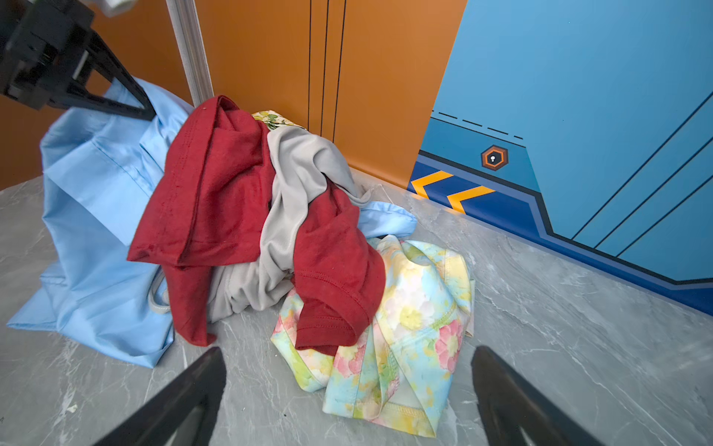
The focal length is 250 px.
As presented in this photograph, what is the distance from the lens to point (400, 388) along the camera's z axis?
0.819 feet

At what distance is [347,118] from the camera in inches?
22.06

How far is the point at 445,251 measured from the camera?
357 millimetres

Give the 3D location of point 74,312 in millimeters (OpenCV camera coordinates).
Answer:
(-282, 93, 257)

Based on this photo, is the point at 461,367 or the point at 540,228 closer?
the point at 461,367

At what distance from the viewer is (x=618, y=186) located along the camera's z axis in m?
0.403

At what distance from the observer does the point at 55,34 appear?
195 mm

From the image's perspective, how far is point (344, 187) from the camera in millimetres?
298

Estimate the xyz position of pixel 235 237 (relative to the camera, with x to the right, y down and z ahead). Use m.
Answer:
(-0.120, 0.022, 0.267)

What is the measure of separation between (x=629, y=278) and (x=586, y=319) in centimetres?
19.3

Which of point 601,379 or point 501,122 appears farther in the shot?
point 501,122

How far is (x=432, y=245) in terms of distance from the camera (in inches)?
14.72

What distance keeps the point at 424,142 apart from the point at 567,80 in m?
0.225

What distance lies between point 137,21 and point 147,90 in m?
0.431

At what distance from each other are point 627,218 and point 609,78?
0.224 m

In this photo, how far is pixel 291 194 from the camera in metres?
0.260

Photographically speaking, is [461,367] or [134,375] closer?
[134,375]

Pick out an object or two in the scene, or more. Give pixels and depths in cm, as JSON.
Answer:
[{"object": "dark red garment", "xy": [215, 193], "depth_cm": 25.2}, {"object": "pastel floral cloth", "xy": [409, 320], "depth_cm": 25.2}]
